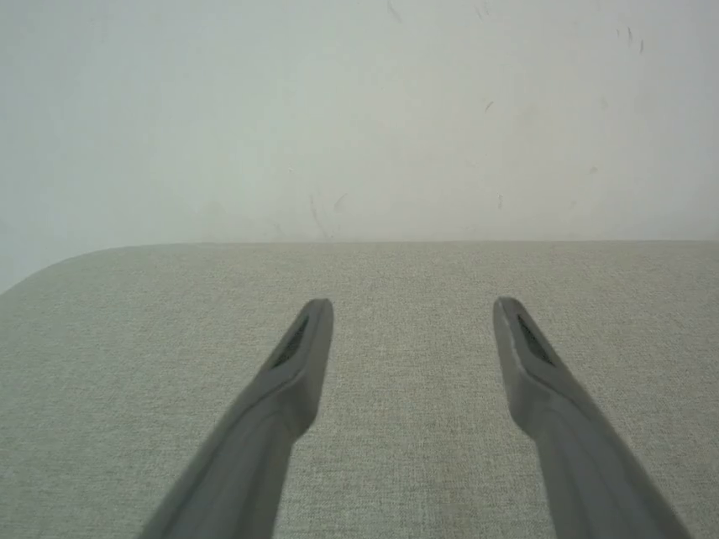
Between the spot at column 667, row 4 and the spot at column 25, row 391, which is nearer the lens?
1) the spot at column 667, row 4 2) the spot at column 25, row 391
2
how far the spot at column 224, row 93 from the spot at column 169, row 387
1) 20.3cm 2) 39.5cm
2
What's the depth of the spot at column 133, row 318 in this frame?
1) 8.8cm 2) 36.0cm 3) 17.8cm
2
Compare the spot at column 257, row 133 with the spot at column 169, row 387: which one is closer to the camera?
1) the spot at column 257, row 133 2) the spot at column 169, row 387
2
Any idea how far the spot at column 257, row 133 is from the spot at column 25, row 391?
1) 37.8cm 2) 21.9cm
1
